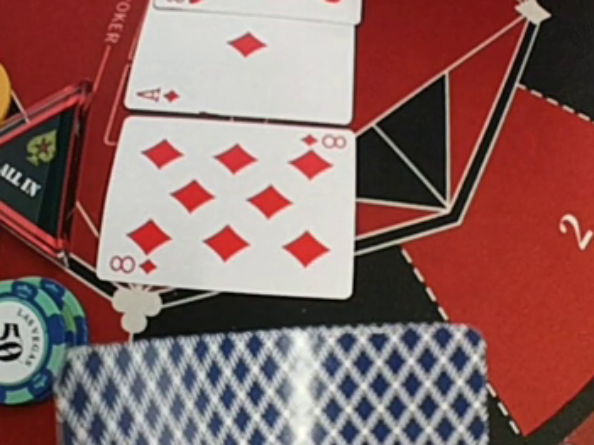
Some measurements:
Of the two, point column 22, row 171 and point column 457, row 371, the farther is point column 22, row 171.
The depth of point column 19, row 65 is 208 millimeters.
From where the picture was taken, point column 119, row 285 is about 181 millimeters away.
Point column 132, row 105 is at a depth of 202 millimeters.
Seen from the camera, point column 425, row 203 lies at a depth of 195 millimeters.
